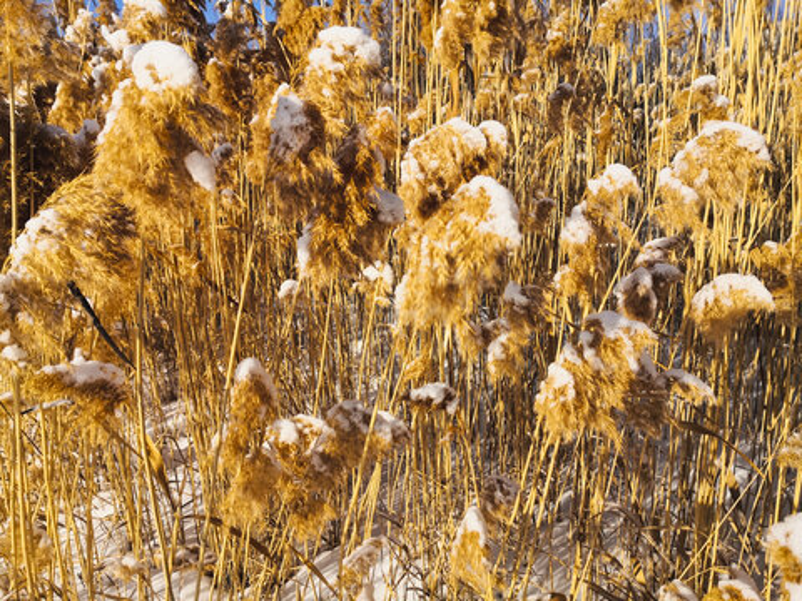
* **the spot at (338, 54) depth from viewpoint (mm):** 930
* **lens-to-white snow cap at (729, 289) distance (mm):** 1166
* **camera range to the dark twig at (97, 323) (mm):** 887
* **the spot at (338, 184) z distance from camera (mm):** 943
* **straight-line distance the white snow cap at (729, 289) to the dark twig at (97, 323) (mm):** 967
* **range to the spot at (9, 171) (mm):** 1080
* **line length the spot at (9, 171) to the spot at (338, 184) (mm):** 536
